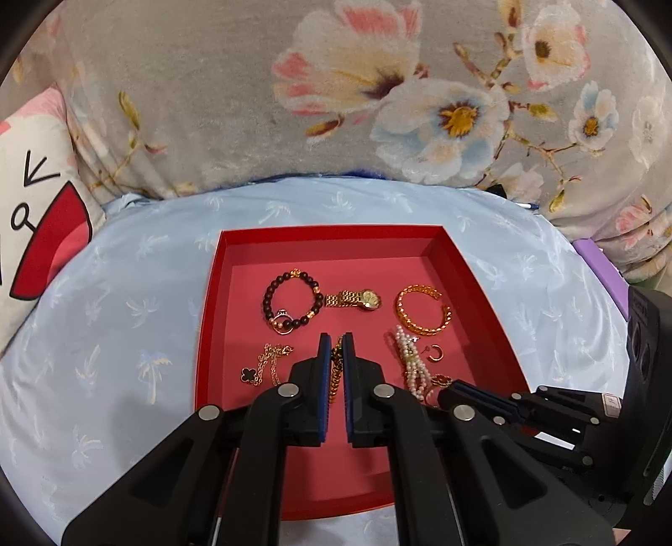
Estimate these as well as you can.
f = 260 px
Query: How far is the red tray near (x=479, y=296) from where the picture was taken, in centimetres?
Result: 21.8cm from the camera.
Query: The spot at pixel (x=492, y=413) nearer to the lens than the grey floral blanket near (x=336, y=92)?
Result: yes
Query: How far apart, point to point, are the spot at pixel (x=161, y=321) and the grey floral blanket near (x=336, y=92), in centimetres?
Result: Best guess: 33.4cm.
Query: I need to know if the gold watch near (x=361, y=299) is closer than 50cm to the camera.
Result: yes
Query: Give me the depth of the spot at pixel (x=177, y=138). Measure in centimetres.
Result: About 28.3cm from the camera.
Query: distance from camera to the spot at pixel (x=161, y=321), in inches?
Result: 8.4in or so.
